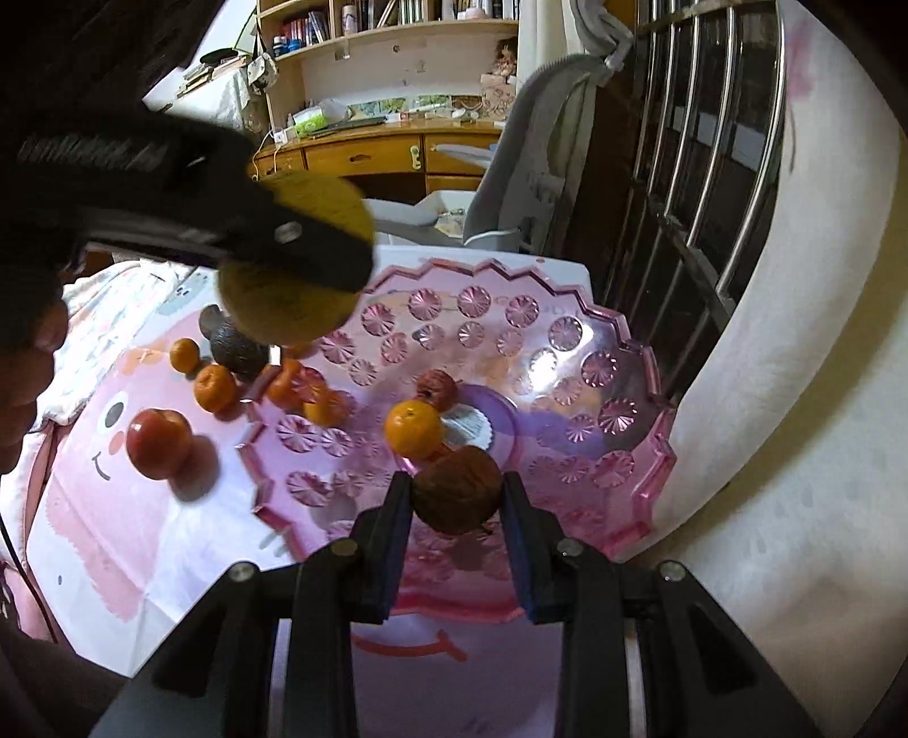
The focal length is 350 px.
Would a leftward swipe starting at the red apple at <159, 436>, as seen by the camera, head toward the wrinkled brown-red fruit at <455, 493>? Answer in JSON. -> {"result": "no"}
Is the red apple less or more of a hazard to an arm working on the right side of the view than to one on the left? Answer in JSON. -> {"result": "less"}
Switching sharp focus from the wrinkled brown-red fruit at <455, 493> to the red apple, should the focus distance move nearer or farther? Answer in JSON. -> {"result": "farther"}
